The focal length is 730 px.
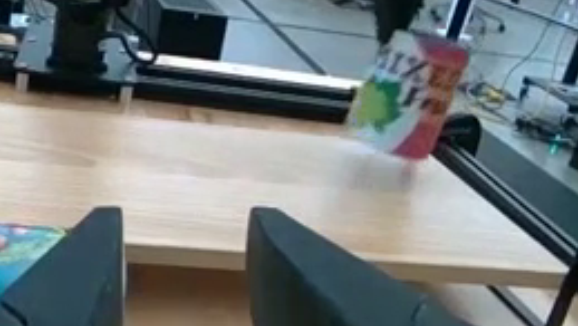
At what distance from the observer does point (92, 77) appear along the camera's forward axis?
711mm

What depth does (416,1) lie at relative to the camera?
0.52 meters

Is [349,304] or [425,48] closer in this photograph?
[349,304]

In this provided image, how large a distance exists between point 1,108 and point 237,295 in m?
0.23

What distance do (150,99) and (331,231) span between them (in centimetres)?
34.9

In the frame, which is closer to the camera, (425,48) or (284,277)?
(284,277)

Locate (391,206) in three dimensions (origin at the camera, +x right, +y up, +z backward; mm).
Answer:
(66, -29, -522)

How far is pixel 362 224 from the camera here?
0.48 meters

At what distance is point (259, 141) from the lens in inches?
22.75

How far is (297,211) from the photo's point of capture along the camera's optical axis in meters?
0.48

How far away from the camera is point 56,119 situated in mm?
524

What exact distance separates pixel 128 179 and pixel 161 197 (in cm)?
2.9

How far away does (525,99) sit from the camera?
382.0 cm

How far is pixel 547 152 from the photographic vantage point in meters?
3.52

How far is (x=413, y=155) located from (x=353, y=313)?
49.4cm

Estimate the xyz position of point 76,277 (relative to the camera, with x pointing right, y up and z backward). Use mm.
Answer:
(-23, -13, -77)

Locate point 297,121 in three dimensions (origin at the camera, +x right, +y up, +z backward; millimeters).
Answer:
(6, 44, -791)

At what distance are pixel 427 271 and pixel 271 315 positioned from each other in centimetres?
37.4

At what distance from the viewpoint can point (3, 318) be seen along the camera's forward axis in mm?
66

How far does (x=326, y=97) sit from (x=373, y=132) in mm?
294
